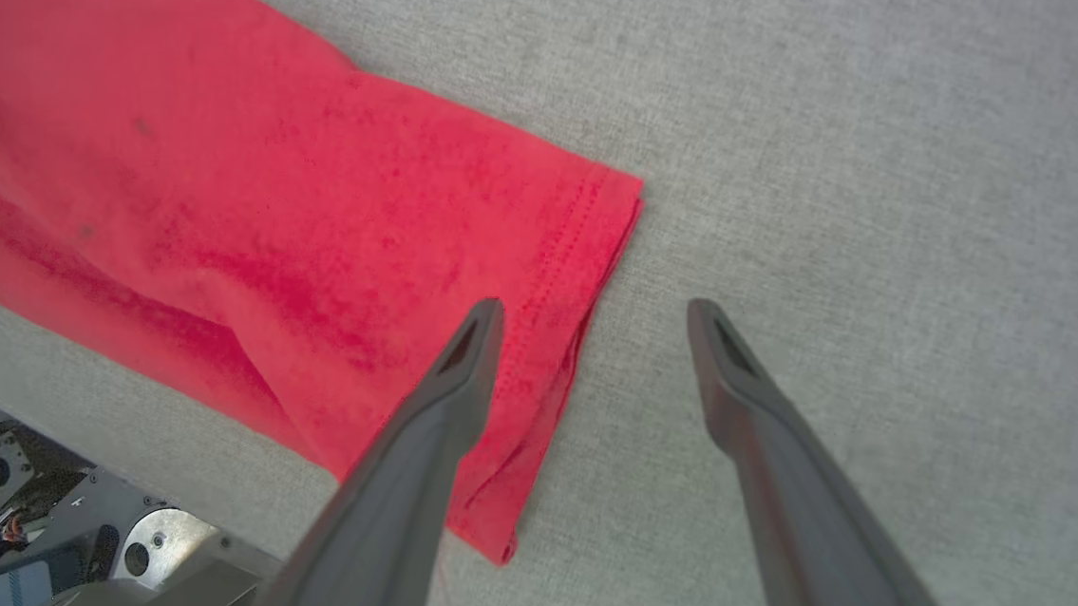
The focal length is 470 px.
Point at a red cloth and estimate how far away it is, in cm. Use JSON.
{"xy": [259, 213], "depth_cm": 15.3}
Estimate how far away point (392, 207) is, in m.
0.151
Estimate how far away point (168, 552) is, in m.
0.367
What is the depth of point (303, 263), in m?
0.152
